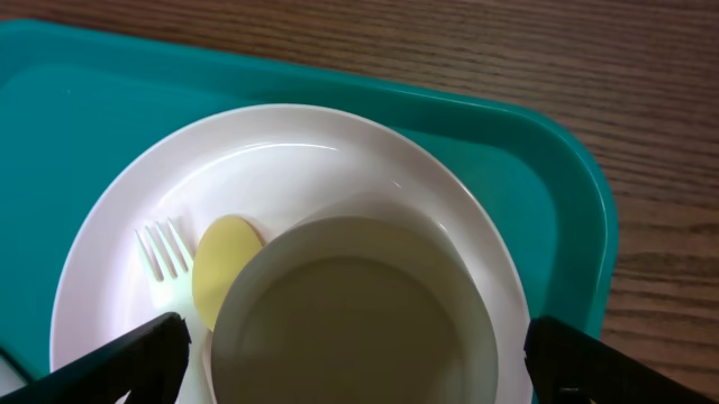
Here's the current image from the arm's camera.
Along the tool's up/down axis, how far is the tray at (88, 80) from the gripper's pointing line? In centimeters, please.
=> 5.2 cm up
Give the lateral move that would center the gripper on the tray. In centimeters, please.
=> 13.0 cm to the left
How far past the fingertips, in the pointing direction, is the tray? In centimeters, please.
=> 11.0 cm
